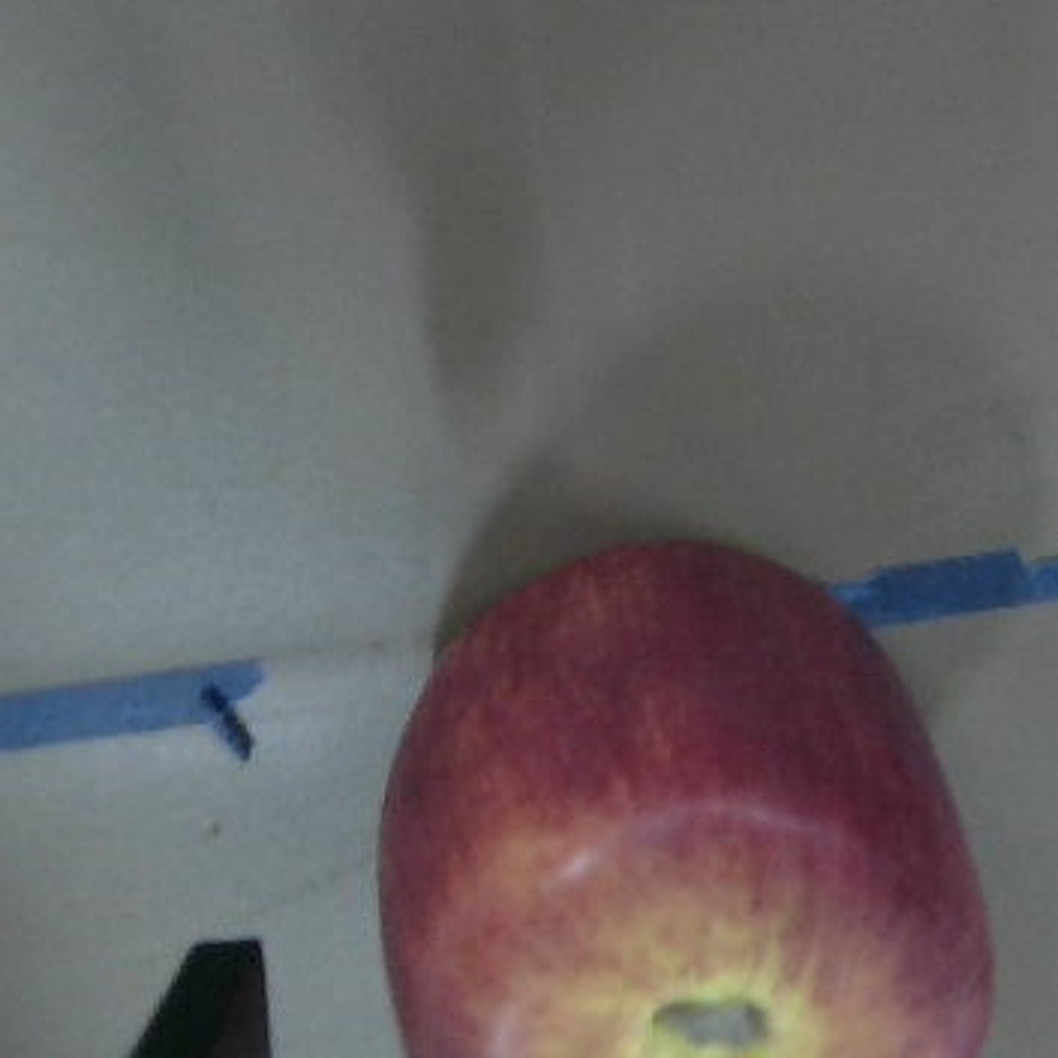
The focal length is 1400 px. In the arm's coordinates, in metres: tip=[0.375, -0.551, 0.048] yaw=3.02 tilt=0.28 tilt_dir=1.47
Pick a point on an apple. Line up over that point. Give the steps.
Apple: at (683, 927)
Where the gripper would land: (683, 963)
Gap right in the image ≈ -0.001 m
Gap up in the image ≈ 0.014 m
Image right, in the arm's axes = (cos(yaw), sin(yaw)) = (cos(3.02), sin(3.02)) = (-0.993, 0.121)
Image up, in the arm's axes = (-sin(yaw), cos(yaw)) = (-0.121, -0.993)
Move = gap right × image right + gap up × image up = -0.001 × (-0.993, 0.121) + 0.014 × (-0.121, -0.993) = (-0.001, -0.014) m
Target = tip + move = (0.375, -0.551) + (-0.001, -0.014) = (0.374, -0.565) m
Length of the move = √((-0.001)² + (-0.014)²) = 0.014 m
Already lined up (within 0.02 m)? 0.014 < 0.02, so yes
